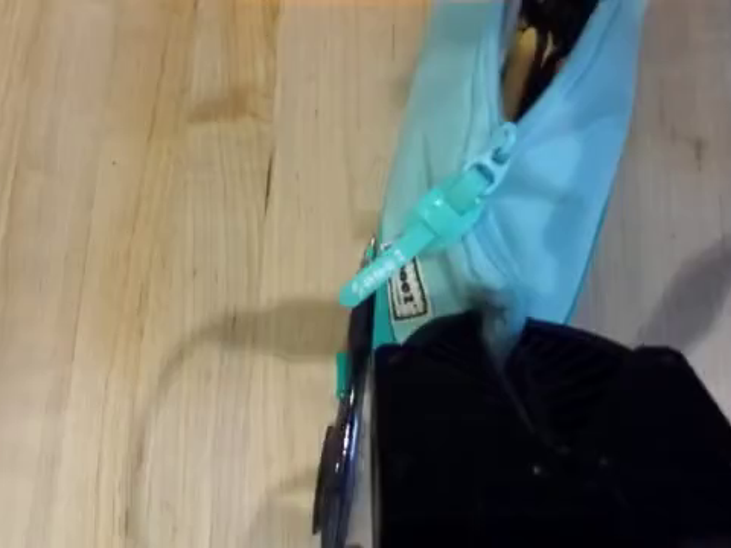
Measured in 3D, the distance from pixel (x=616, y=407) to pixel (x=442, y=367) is 46 mm.
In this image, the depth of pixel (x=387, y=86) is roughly 288 mm.
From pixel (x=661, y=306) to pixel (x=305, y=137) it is 191 mm.
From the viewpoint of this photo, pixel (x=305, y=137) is 286 mm away.
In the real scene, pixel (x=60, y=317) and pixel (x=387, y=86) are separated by 204 mm, point to point.
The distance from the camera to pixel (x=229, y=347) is 269 mm.
